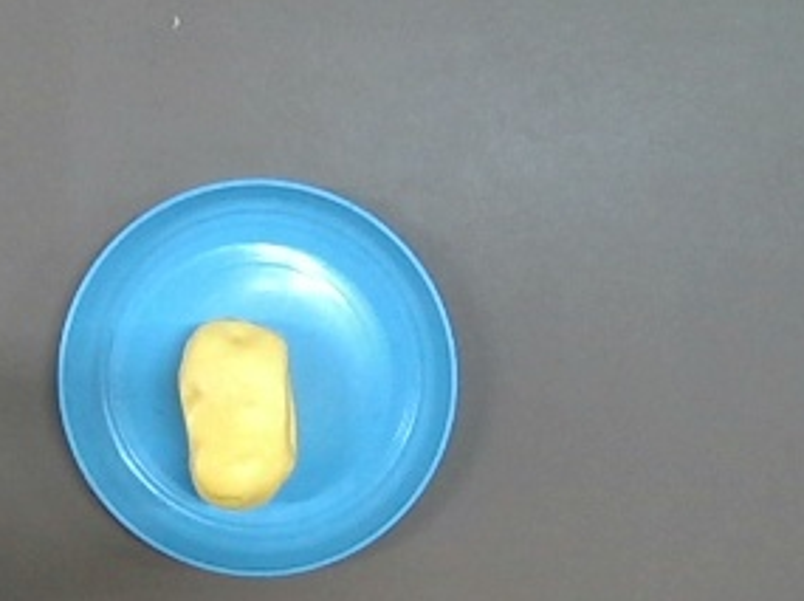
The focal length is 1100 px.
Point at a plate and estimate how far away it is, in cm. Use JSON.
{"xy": [373, 382], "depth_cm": 55.4}
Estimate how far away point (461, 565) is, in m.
0.579
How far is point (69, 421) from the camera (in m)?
0.543
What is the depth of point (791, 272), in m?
0.549
